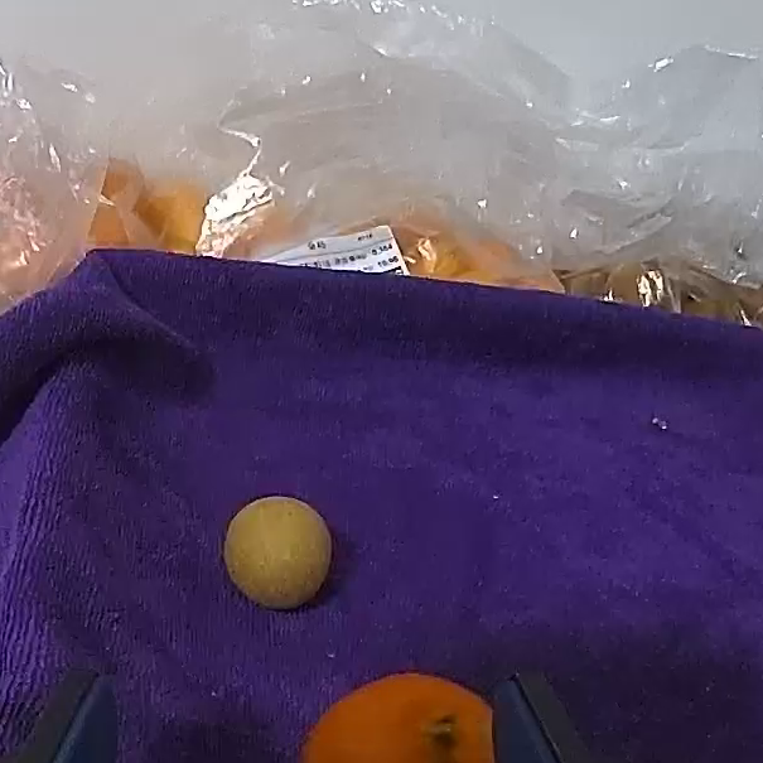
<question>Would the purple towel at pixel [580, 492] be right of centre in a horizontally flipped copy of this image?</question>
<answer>No</answer>
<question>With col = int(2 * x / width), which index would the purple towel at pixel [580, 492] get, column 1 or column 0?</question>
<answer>Column 1</answer>
